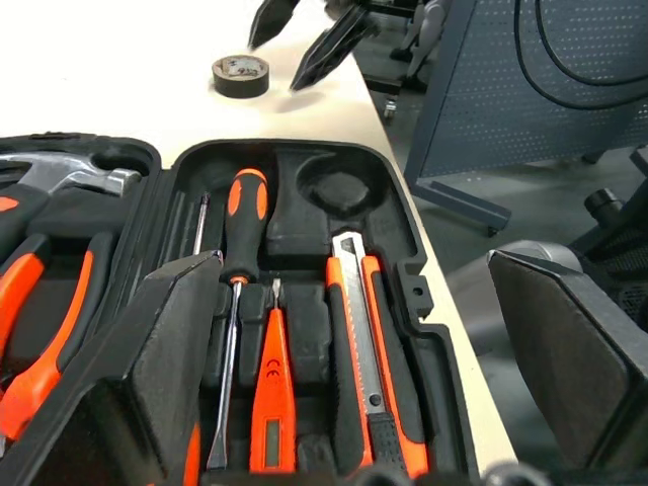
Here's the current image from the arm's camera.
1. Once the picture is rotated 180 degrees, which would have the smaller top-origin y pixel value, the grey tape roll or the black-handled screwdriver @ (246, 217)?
the black-handled screwdriver
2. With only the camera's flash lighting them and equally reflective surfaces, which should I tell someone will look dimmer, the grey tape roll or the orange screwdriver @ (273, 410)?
the grey tape roll
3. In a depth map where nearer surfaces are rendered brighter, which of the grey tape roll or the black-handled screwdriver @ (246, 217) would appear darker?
the grey tape roll
